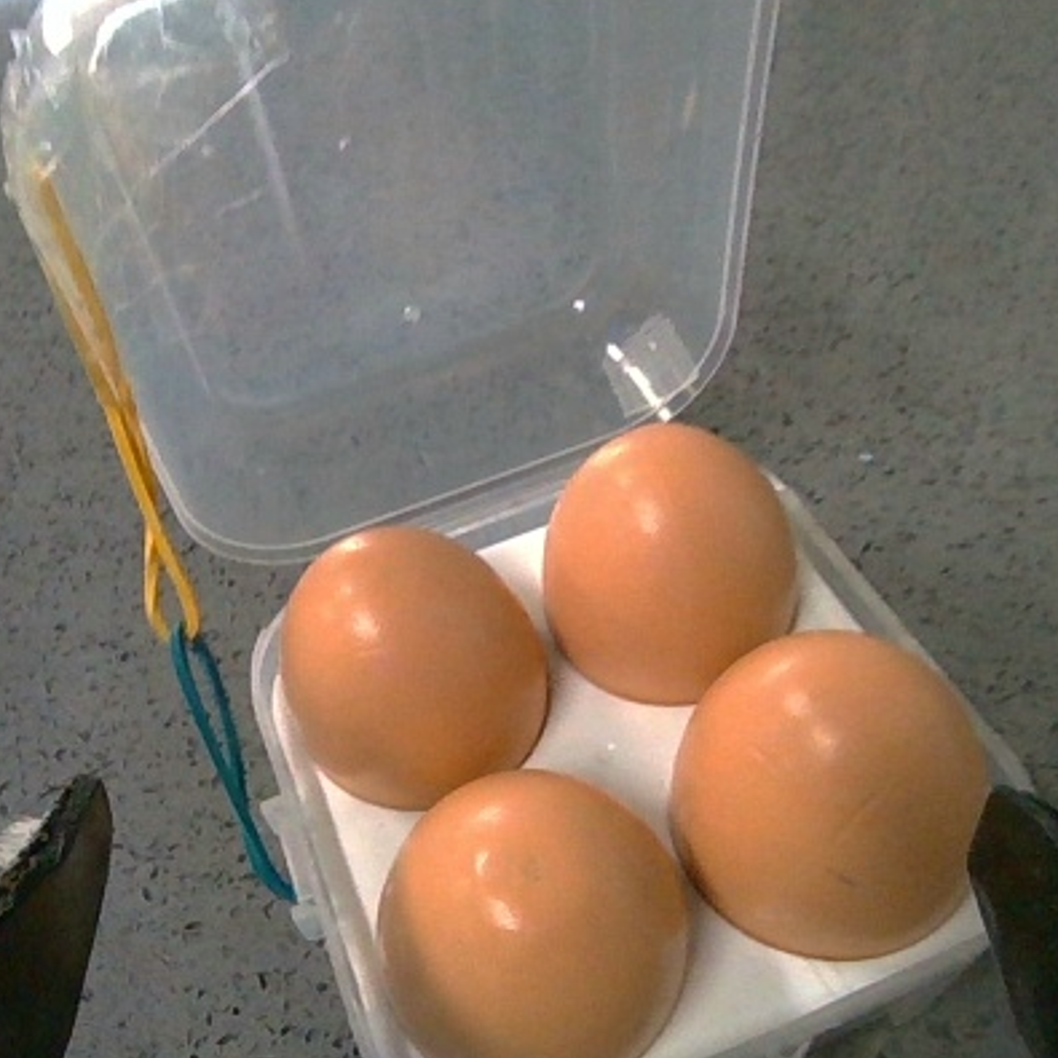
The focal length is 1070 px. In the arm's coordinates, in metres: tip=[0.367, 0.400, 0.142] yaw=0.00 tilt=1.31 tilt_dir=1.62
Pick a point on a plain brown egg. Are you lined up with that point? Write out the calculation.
Plain brown egg: at (531, 928)
Going straight down, the gripper lands at: (549, 997)
Error right in the image ≈ -0.001 m
Error up in the image ≈ 0.007 m
Image right, in the arm's axes = (cos(yaw), sin(yaw)) = (cos(0.00), sin(0.00)) = (1.000, 0.000)
Image up, in the arm's axes = (-sin(yaw), cos(yaw)) = (0.000, 1.000)
Move = error right · image right + error up · image up = -0.001 · (1.000, 0.000) + 0.007 · (0.000, 1.000) = (-0.001, 0.007) m
New position = tip + move = (0.367, 0.400) + (-0.001, 0.007) = (0.366, 0.407) m
Length of the move = √((-0.001)² + 0.007²) = 0.007 m
Lined up (within 0.02 m)? 0.007 < 0.02, so yes
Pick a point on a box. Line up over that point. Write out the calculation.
Box: at (839, 1008)
Going straight down, the gripper lands at: (549, 997)
Error right in the image ≈ 0.038 m
Error up in the image ≈ 0.005 m
Image right, in the arm's axes = (cos(yaw), sin(yaw)) = (cos(0.00), sin(0.00)) = (1.000, 0.000)
Image up, in the arm's axes = (-sin(yaw), cos(yaw)) = (0.000, 1.000)
Move = error right · image right + error up · image up = 0.038 · (1.000, 0.000) + 0.005 · (0.000, 1.000) = (0.038, 0.005) m
New position = tip + move = (0.367, 0.400) + (0.038, 0.005) = (0.405, 0.405) m
Length of the move = √(0.038² + 0.005²) = 0.038 m
Lined up to begin with (within 0.02 m)? 0.038 ≥ 0.02, so no
